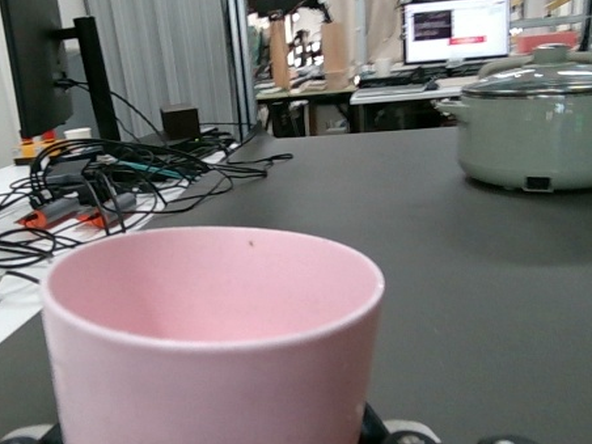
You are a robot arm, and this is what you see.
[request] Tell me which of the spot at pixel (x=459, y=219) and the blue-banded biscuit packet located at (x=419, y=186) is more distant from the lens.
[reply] not visible
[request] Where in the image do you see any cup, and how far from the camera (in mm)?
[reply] (x=214, y=381), 80 millimeters
